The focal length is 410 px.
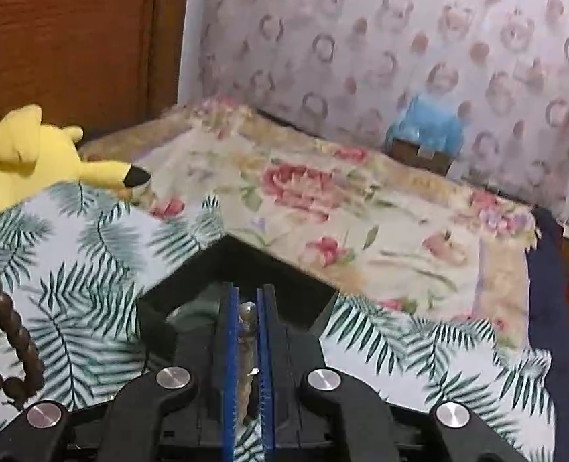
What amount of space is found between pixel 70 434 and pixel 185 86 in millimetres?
2653

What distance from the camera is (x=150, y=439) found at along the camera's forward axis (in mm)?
63

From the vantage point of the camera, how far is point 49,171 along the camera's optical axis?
747mm

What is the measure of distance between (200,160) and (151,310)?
39.46 inches

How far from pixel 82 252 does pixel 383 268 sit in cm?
72.3

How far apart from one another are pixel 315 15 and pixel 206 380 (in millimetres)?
2202

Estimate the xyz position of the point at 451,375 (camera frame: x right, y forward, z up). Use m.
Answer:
(0.169, 0.374, -0.147)

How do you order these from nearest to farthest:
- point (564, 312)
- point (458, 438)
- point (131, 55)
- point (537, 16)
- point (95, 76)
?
point (458, 438) < point (564, 312) < point (95, 76) < point (131, 55) < point (537, 16)

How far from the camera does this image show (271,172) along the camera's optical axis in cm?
128.8

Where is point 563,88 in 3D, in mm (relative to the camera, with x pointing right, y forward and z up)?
(1383, 1594, 649)

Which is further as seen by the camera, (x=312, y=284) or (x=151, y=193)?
(x=151, y=193)

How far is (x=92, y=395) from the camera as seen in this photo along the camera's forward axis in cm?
29.7

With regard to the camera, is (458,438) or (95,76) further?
(95,76)

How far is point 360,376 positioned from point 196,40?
2392 mm

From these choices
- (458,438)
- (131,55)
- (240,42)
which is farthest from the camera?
(240,42)

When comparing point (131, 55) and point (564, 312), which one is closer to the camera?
point (564, 312)

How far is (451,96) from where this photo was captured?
190.1 cm

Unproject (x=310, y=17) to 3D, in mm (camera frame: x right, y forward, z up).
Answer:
(156, 1965, 1113)

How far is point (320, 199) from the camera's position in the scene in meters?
1.20

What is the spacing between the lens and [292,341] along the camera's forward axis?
3.92 inches

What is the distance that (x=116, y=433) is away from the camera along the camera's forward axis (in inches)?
2.47

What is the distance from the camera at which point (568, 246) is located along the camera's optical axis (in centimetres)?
176.5

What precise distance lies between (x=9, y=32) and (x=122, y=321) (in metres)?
0.91
